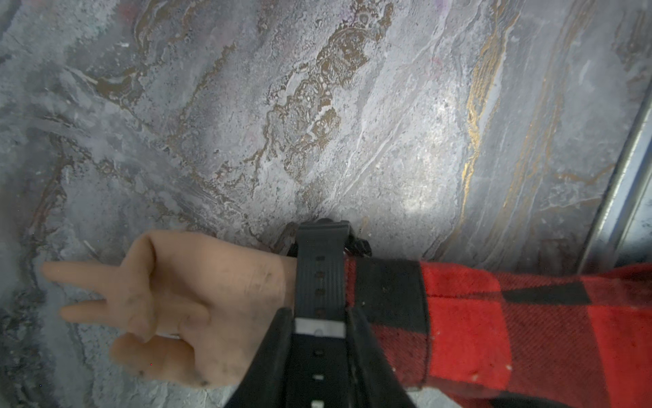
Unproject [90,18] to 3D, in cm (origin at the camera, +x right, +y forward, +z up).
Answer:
(-14.3, 14.1, 10.1)

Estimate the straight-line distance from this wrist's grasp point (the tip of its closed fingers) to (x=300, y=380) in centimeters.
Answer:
2.4

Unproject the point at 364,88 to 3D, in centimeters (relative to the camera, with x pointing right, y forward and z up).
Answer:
(2.8, 14.5, 6.2)

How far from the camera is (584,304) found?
0.101 meters

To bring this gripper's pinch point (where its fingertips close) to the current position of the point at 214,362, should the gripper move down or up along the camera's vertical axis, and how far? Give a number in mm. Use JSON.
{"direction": "down", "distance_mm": 27}

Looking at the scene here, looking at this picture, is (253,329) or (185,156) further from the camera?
(185,156)

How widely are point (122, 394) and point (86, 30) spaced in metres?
0.243

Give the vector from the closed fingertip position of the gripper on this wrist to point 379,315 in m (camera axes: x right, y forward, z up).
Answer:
(0.025, 0.004, 0.000)

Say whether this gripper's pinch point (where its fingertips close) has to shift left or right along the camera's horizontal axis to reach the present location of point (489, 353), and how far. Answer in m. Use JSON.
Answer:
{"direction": "right", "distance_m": 0.072}

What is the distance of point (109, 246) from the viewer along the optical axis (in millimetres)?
160

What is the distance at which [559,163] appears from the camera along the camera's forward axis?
15.1 cm

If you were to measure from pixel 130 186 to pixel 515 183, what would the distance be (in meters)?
0.259

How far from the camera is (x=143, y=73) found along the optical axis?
0.476 ft

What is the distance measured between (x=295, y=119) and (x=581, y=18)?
0.185 metres

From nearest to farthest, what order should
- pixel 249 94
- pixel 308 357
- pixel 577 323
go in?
1. pixel 308 357
2. pixel 577 323
3. pixel 249 94

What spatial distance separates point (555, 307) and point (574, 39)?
0.152 metres

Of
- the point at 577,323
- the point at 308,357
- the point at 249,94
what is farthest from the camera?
the point at 249,94

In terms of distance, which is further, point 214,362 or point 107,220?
point 107,220

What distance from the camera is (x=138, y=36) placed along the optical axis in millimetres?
142

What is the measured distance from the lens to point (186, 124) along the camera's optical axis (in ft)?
0.488

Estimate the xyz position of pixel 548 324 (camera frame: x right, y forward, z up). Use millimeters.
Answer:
(99, 99, -53)

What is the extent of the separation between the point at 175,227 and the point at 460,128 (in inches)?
7.95

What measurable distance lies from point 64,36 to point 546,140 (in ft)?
1.033

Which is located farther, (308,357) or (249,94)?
(249,94)

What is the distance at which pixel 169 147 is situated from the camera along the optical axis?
0.151 m

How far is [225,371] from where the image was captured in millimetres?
111

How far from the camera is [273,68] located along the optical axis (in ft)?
0.472
